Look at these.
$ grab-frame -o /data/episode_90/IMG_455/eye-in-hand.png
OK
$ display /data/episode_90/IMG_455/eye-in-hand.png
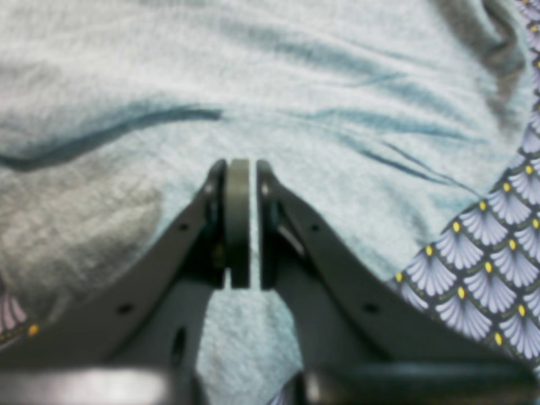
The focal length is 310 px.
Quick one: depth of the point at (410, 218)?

193 mm

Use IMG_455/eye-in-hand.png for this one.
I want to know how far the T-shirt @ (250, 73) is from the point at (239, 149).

51 mm

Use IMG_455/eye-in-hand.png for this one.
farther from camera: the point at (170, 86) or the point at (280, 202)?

The point at (170, 86)

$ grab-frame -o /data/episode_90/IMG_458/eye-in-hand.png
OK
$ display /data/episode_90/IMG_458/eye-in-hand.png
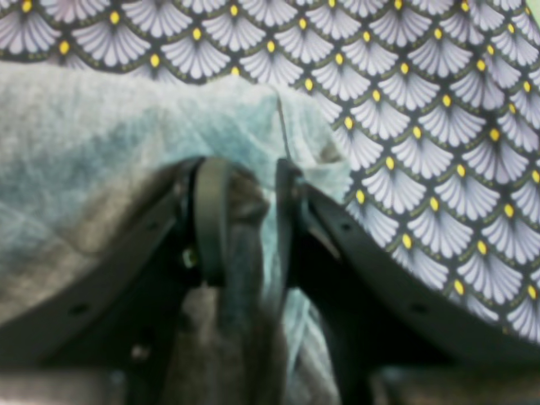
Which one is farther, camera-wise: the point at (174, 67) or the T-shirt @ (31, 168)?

The point at (174, 67)

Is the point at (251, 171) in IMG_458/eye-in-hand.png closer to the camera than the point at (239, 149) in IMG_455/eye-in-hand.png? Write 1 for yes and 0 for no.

1

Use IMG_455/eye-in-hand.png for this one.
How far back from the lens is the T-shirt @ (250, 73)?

189 mm

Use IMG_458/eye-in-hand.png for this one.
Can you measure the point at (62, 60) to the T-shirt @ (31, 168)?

71 mm

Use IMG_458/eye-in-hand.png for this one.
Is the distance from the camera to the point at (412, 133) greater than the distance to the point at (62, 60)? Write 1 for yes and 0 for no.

1

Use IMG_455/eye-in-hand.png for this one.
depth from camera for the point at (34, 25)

166 mm

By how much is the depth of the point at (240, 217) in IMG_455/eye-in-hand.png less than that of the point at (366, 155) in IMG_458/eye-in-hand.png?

66 mm

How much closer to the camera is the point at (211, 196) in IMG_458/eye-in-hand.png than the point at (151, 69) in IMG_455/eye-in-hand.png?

82 mm

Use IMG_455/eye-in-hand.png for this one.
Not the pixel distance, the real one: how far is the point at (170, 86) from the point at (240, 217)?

114 mm

